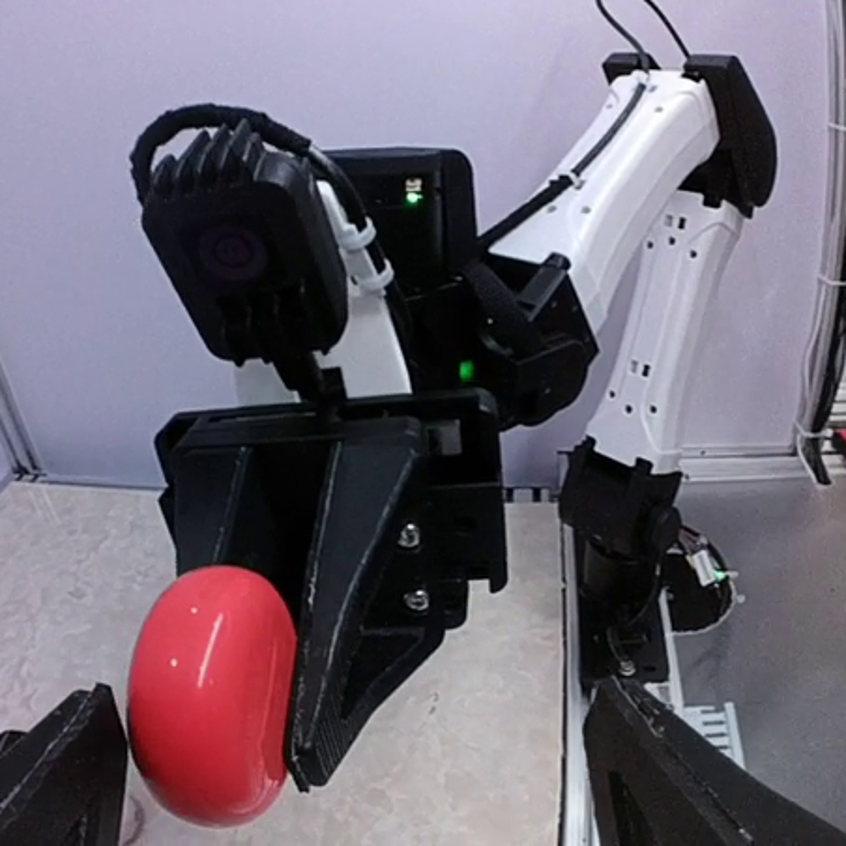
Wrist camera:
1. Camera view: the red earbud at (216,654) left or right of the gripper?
Left
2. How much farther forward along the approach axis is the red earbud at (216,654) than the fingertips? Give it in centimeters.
1.2 cm
